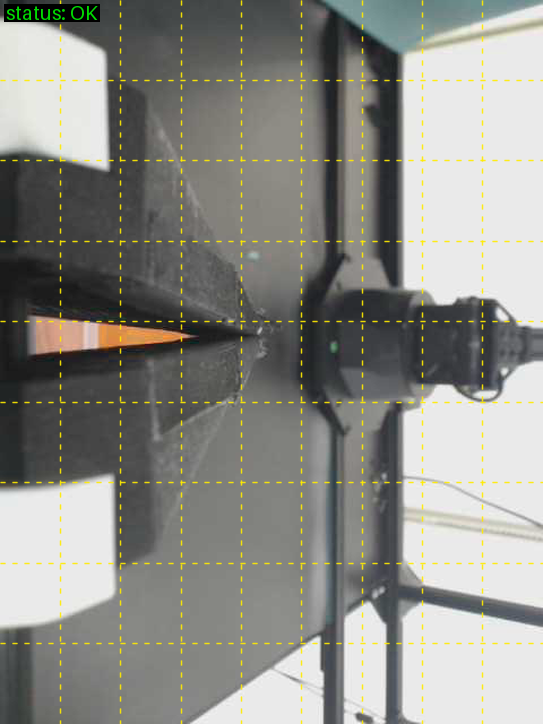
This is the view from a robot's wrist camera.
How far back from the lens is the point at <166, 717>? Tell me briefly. About 42.7 cm from the camera.
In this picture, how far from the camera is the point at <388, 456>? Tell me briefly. 72.3 cm.
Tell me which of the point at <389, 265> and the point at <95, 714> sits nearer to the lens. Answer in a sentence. The point at <95, 714> is nearer.
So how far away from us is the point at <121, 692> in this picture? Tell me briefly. Estimated at 39.2 cm.
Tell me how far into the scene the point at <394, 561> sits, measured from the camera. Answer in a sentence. The camera is 72.6 cm from the point at <394, 561>.
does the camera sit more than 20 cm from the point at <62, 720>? yes
